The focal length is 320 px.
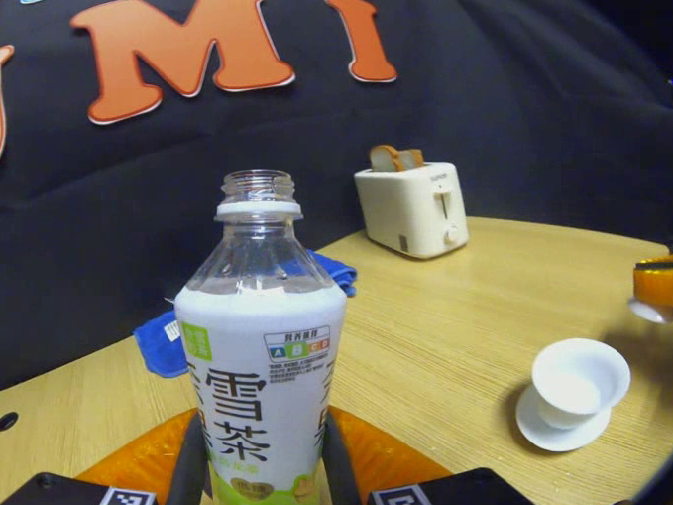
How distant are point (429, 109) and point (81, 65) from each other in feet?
1.542

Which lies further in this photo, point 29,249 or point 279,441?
point 29,249

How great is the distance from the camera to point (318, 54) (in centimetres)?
30.5

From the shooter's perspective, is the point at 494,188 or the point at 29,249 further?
the point at 494,188

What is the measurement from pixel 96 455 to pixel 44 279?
0.173m

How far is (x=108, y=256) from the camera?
215mm

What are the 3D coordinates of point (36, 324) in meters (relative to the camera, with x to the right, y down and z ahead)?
(-0.253, 0.068, 0.174)

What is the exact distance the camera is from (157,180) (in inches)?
9.11

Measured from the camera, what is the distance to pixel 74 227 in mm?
192

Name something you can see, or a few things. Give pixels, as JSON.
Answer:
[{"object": "open teacup", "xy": [579, 381]}, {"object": "uncapped water bottle", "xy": [260, 381]}]

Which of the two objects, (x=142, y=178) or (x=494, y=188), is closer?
(x=142, y=178)

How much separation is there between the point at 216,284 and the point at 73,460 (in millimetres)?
173

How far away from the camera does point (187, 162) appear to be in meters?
0.246

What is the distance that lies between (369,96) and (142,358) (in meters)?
0.415

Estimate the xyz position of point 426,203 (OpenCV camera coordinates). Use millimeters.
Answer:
(87, -52, 291)

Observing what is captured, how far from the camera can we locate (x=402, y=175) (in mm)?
293

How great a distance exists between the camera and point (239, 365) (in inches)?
2.94

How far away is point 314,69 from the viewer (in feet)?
1.003
